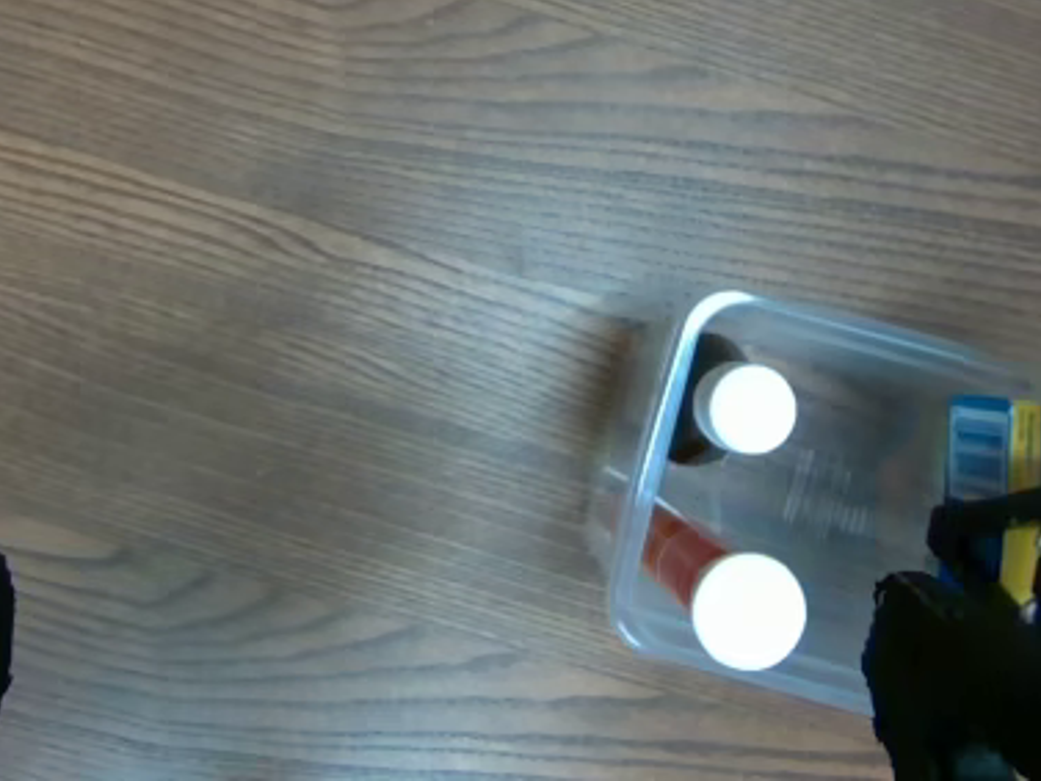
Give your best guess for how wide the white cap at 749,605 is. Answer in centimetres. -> 3.4 centimetres
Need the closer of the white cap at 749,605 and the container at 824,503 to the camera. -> the white cap
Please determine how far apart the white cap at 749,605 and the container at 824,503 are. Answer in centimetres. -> 17.1 centimetres
